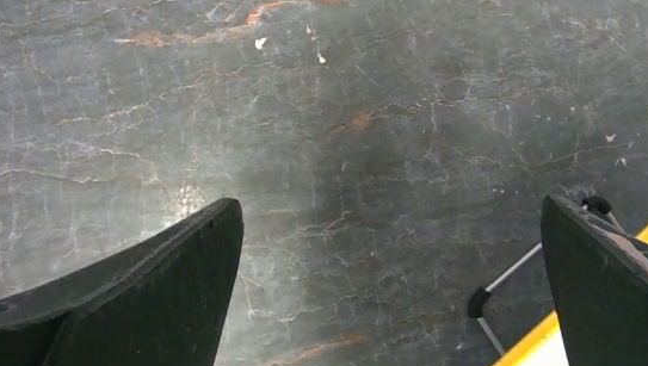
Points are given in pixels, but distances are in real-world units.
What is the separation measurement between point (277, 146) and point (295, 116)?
0.026 metres

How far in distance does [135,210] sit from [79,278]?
0.298m

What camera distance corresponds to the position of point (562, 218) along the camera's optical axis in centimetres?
12.6

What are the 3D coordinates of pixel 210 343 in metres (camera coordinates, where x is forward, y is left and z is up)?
(0.133, 0.027, -0.039)

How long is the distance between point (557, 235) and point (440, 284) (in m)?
0.295

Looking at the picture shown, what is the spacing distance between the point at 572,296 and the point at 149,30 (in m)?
0.351

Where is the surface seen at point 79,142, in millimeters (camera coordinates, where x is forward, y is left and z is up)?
(381, 167, 29)

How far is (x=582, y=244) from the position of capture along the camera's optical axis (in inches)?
4.37

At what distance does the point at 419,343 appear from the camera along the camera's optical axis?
0.415 metres

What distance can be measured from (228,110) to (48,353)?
0.327 metres

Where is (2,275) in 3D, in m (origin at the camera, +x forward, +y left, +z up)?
(0.378, 0.210, -0.060)

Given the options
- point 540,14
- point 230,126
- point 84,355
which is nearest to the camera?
point 84,355

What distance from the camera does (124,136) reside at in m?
0.385

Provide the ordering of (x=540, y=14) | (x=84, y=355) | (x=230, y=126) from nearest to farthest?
(x=84, y=355), (x=230, y=126), (x=540, y=14)

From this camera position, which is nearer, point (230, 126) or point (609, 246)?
point (609, 246)

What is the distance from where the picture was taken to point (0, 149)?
0.376 meters

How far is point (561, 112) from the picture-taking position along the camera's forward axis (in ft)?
1.397

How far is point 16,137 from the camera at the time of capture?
376 mm

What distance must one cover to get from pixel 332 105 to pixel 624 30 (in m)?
0.282

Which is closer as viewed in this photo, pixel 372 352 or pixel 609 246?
pixel 609 246

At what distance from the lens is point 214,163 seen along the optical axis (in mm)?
392

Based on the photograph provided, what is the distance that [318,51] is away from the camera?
0.399 meters

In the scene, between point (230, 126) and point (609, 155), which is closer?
point (230, 126)
